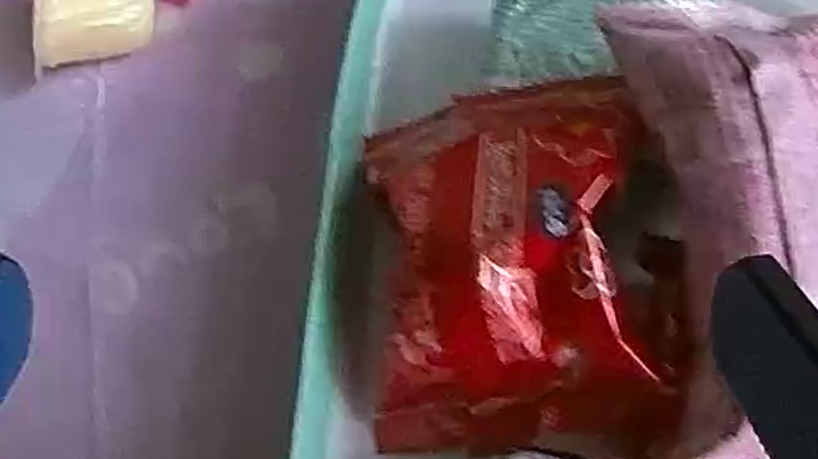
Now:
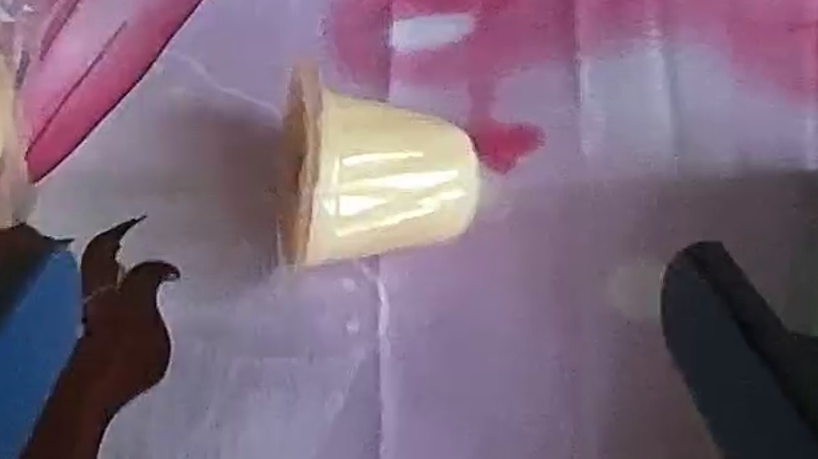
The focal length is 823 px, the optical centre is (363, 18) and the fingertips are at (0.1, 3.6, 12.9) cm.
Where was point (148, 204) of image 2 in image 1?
out of view
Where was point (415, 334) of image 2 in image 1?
[119, 106]
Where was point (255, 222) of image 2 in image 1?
[28, 56]
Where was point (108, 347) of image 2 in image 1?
out of view
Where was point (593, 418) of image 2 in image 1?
[227, 144]
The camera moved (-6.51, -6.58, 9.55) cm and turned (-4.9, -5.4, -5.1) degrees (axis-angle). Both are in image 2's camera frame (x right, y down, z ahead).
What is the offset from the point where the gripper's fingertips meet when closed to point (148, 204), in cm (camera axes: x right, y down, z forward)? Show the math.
In image 1: out of view, so can't triangulate
Depth ≈ 18.7 cm
Right of the camera ≈ -5.1 cm
Down from the camera ≈ 4.4 cm
Offset = (right, down, depth) - fingertips = (-5.1, 4.4, 18.7) - (0.1, 3.6, 12.9) = (-5.2, 0.8, 5.8) cm
Between the fingers? no
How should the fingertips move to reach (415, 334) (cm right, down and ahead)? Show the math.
In image 1: (119, 106)
Lens distortion: large, but it mostly cancels out here
With the camera's turn undone = (119, 106) rotated by (4.9, 5.4, 5.1) degrees = (199, 16)
Shift in y = 16 - 334 = -318 px
Pixels from centre = 16 - 18 = -2 px
Depth = (focal length · move down - pixels from centre · move ahead) / shift = (823 · (-6.58) - (-2) · 9.55) / (-318) = (-5415.34 - (-19.1)) / (-318) = -5396.24 / (-318) = 17.0 cm
Right of the camera ≈ 1.1 cm
Down from the camera ≈ 6.9 cm
Offset = (right, down, depth) - fingertips = (1.1, 6.9, 17.0) - (0.1, 3.6, 12.9) = (1.0, 3.3, 4.1) cm
Between the fingers? no
